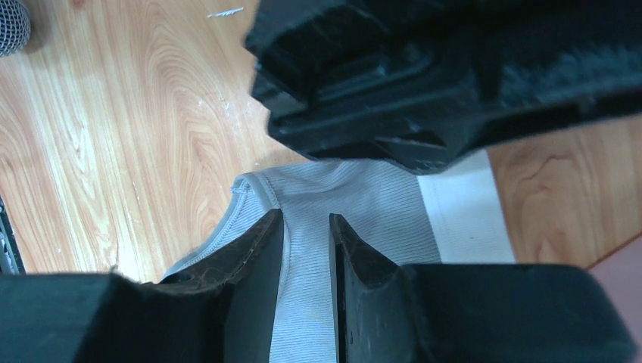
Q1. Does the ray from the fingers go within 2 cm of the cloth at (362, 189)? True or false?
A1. false

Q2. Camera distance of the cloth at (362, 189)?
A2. 18.1 cm

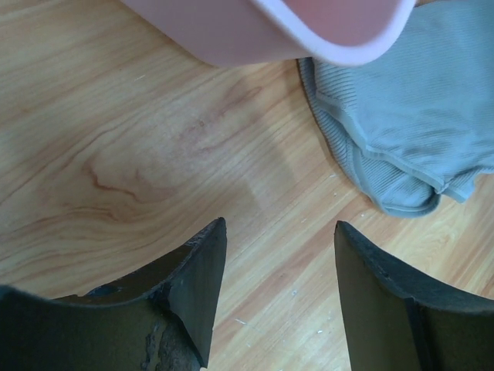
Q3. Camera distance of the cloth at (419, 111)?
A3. 22.6 cm

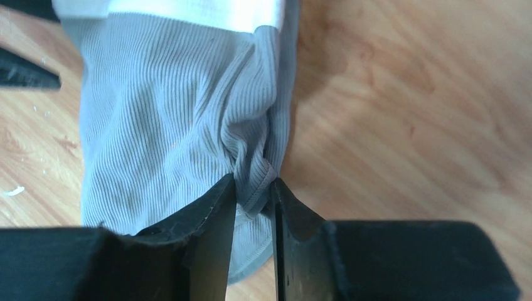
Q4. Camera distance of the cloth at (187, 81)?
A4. 14.1 cm

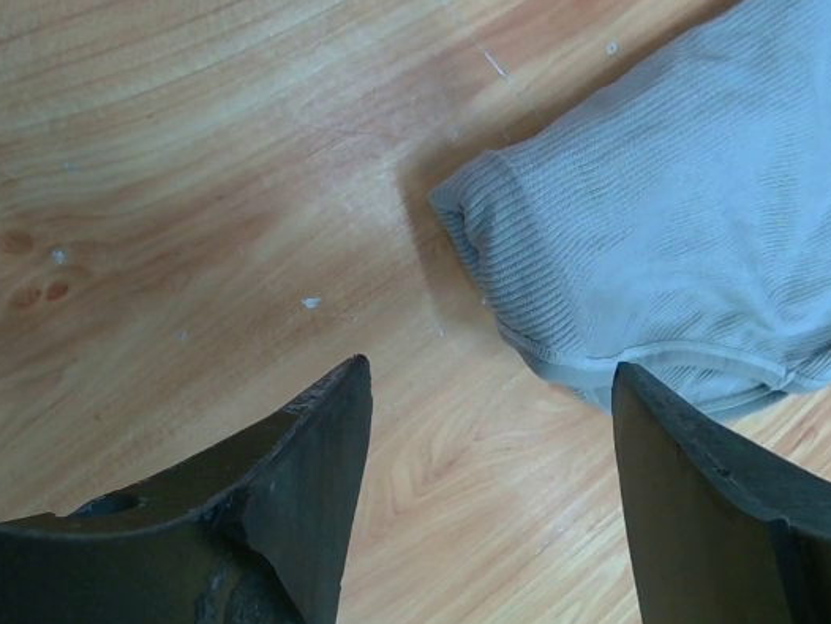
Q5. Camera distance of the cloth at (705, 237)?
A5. 20.5 cm

